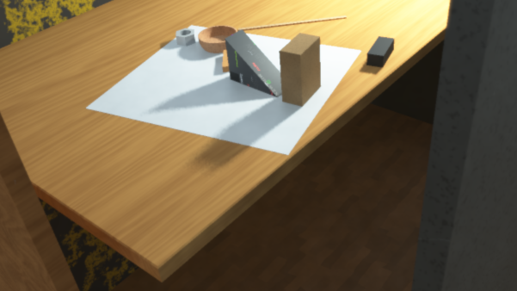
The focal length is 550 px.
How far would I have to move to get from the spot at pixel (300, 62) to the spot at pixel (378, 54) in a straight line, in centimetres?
About 20.2 cm.

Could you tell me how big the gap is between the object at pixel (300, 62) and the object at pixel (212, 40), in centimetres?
About 19.3 cm.

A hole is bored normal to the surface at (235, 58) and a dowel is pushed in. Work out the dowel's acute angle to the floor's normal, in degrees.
About 89°.

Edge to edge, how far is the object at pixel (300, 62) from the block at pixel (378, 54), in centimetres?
About 11.5 cm.

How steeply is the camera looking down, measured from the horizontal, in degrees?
About 36°.

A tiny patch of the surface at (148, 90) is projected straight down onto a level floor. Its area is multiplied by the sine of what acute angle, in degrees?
About 90°.

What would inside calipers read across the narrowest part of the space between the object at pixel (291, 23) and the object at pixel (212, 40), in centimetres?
About 3.6 cm.

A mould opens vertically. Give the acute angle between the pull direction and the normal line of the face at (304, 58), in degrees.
About 89°.

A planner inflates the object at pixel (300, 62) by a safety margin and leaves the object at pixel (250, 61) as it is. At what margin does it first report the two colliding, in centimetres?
About 0.7 cm.

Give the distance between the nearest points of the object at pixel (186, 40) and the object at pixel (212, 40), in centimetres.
About 1.4 cm.

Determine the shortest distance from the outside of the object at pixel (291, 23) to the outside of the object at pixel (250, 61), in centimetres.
About 17.3 cm.

